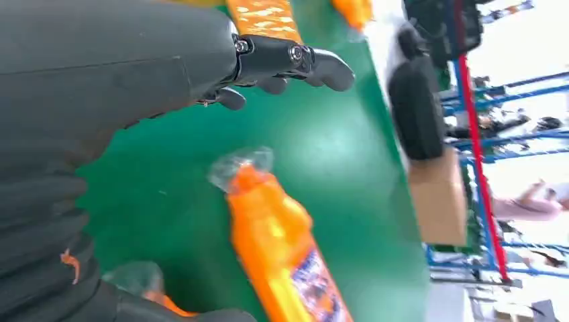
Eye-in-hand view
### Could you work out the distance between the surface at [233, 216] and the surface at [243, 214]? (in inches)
0.5 in.

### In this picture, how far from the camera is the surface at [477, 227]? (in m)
2.466 m.

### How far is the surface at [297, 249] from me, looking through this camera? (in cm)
26.8 cm.

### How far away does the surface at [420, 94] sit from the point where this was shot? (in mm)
746 mm.

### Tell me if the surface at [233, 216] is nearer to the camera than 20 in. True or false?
True.

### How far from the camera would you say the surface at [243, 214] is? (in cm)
25.6 cm.

